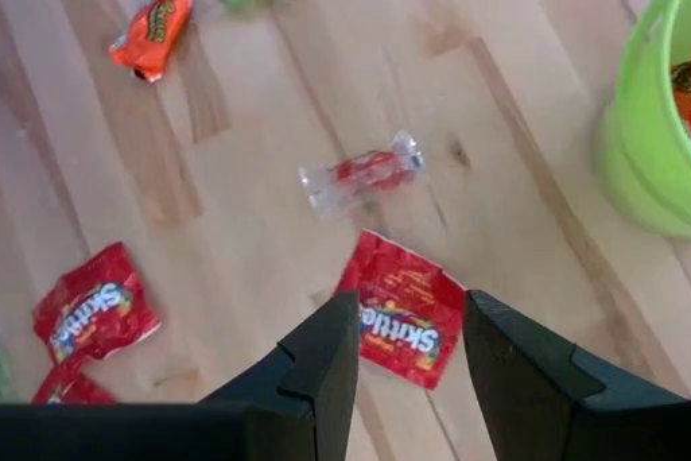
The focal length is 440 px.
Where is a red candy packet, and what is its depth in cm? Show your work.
Position in the image: (411, 295)
Edges: (373, 360), (424, 259)
Size in the image = √((424 − 373)² + (360 − 259)²) = 113 px
Real size ≈ 7.1 cm
Depth = focal length × real size ÷ size in the image = 440 × 7.1 ÷ 113 = 27.6 cm
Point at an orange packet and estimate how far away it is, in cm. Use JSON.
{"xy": [142, 49], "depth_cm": 29.8}
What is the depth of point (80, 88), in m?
0.315
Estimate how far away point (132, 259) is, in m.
0.299
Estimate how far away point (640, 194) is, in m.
0.219
